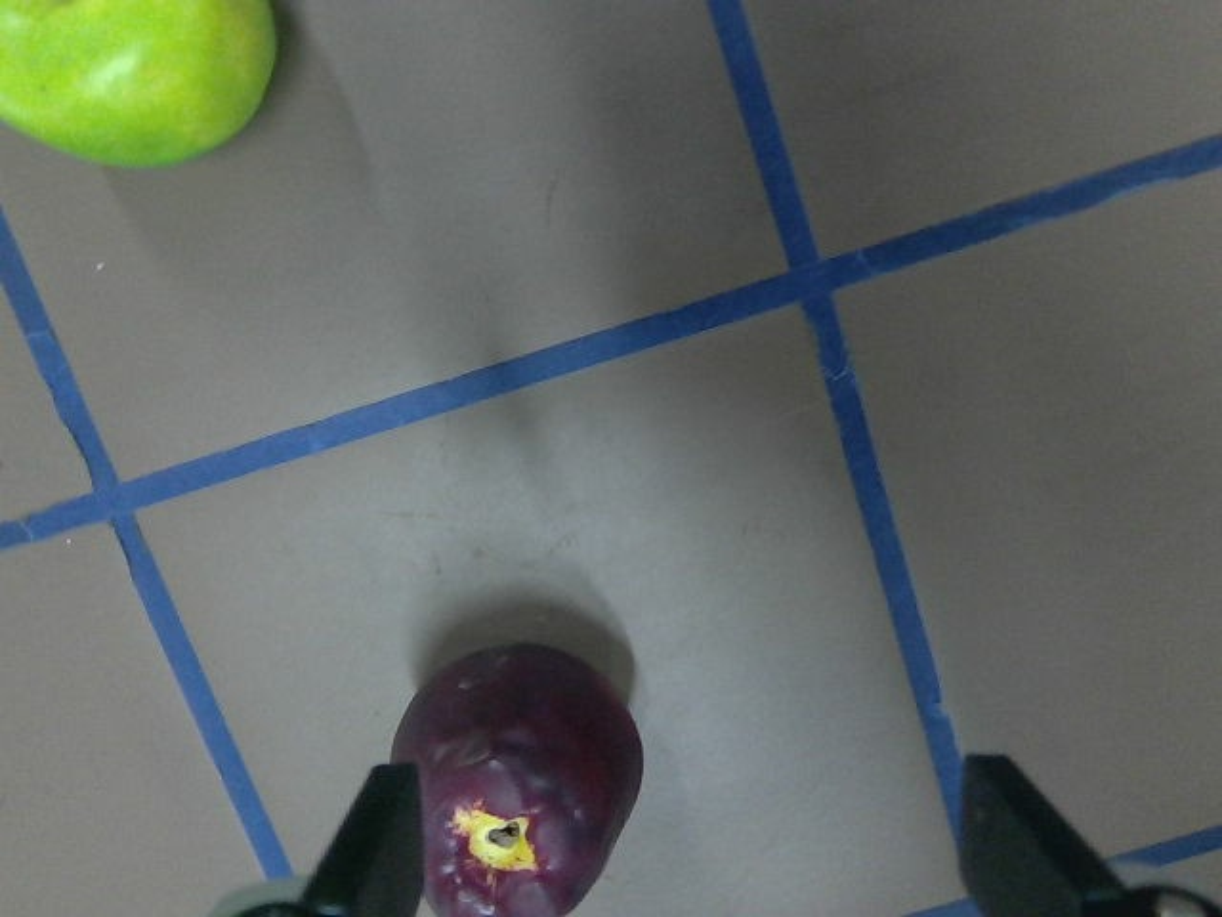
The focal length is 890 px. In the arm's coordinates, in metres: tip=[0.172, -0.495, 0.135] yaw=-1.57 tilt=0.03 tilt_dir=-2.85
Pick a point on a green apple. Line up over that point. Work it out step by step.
Green apple: at (111, 81)
Going straight down, the gripper lands at: (652, 575)
Error right in the picture ~ -0.132 m
Error up in the picture ~ 0.143 m
Picture right, in the arm's axes = (cos(yaw), sin(yaw)) = (cos(-1.57), sin(-1.57)) = (0.001, -1.000)
Picture up, in the arm's axes = (-sin(yaw), cos(yaw)) = (1.000, 0.001)
Move = error right * picture right + error up * picture up = -0.132 * (0.001, -1.000) + 0.143 * (1.000, 0.001) = (0.143, 0.132) m
Target = tip + move = (0.172, -0.495) + (0.143, 0.132) = (0.315, -0.363) m
Distance to move = sqrt(0.143**2 + 0.132**2) = 0.195 m
Lined up before the move (within 0.02 m)? 0.195 >= 0.02, so no
